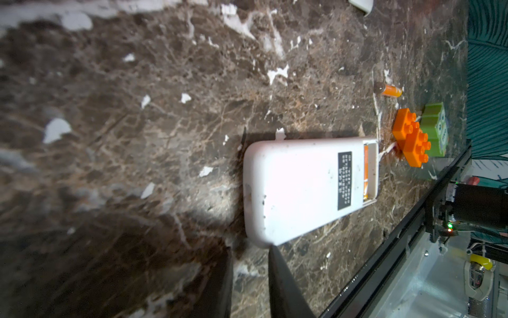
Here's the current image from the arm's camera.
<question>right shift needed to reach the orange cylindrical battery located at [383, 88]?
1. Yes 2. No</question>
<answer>1. Yes</answer>
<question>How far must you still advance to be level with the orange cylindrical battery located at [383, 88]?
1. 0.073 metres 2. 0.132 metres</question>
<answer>2. 0.132 metres</answer>
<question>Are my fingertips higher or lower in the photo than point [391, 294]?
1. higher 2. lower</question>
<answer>1. higher</answer>
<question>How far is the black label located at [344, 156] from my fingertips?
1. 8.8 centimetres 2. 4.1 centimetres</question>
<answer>1. 8.8 centimetres</answer>
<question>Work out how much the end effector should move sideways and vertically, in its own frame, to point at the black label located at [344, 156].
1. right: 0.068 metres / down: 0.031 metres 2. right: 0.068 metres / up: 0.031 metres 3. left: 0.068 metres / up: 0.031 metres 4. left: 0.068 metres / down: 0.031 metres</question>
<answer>2. right: 0.068 metres / up: 0.031 metres</answer>
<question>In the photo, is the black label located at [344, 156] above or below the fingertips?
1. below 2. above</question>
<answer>2. above</answer>
